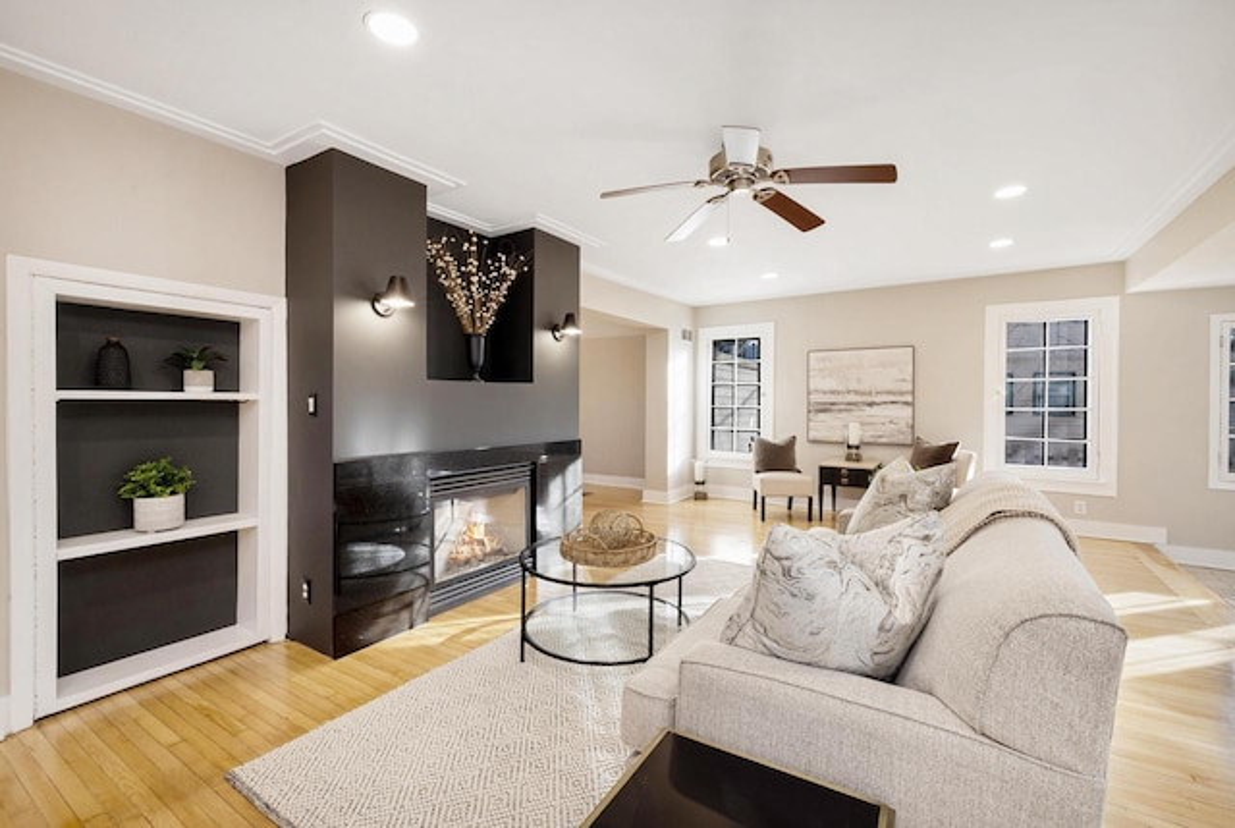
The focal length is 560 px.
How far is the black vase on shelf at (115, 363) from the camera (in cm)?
249.6
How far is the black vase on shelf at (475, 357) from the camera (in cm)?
381.8
